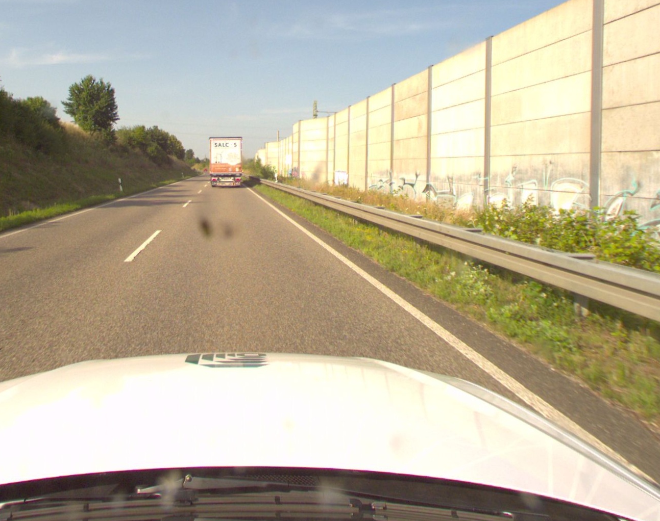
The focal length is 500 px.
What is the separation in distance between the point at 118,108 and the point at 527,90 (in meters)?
48.7

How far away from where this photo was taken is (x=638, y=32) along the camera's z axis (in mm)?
11826

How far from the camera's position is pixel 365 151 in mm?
33046

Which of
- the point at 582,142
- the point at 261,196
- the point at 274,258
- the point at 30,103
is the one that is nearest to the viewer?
the point at 274,258

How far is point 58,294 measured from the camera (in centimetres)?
573

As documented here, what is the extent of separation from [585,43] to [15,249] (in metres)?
14.3

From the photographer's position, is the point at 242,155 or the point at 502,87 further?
the point at 242,155

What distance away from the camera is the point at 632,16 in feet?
39.3

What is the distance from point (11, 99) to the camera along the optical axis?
90.3 feet

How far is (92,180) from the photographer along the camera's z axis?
32.9 m

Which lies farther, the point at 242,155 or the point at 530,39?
the point at 242,155

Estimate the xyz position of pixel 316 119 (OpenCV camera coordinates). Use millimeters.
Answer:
(-1513, -14385, 50627)

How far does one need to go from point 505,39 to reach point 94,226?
14.2m

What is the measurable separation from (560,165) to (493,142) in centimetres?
343

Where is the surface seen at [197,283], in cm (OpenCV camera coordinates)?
(-183, 32, 669)

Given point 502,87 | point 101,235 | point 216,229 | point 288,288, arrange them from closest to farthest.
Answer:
point 288,288
point 101,235
point 216,229
point 502,87

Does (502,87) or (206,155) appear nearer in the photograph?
(502,87)

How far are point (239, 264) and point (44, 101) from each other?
111 feet

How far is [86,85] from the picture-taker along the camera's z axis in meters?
48.5

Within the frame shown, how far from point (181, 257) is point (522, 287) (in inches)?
205

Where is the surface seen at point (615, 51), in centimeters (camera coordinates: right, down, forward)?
(642, -486, 1250)

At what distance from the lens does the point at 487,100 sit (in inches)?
705

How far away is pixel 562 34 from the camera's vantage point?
556 inches
